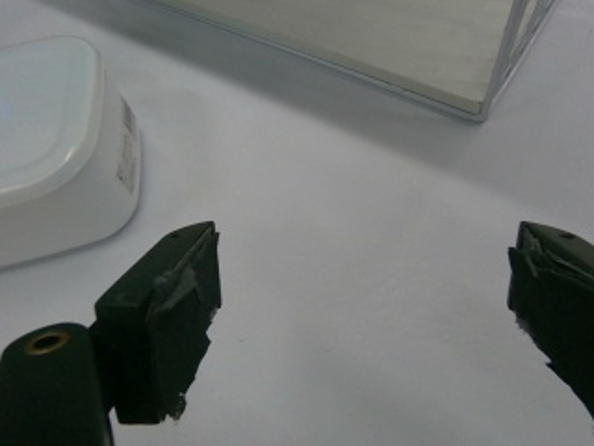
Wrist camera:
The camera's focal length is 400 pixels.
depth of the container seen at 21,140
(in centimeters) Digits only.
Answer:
20.2
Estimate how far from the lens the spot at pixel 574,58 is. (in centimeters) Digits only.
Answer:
25.3
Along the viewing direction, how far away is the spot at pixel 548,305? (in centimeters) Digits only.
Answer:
7.9
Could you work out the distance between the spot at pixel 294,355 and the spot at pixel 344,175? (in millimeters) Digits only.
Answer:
106
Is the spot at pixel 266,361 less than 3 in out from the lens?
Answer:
no
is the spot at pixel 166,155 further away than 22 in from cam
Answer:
no
